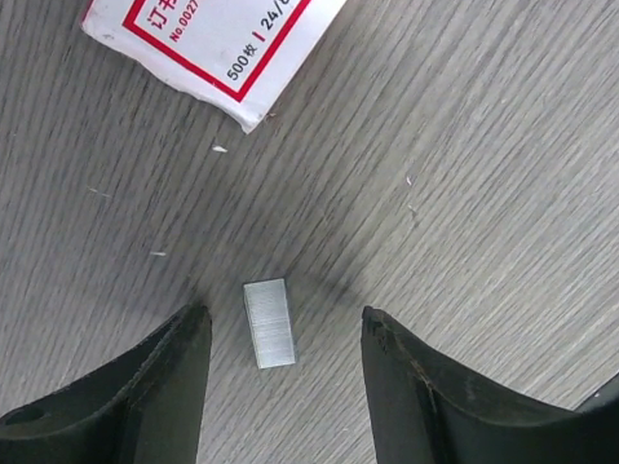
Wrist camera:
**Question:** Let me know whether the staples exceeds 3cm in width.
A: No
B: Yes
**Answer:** A

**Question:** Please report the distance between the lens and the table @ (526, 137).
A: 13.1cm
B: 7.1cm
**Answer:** A

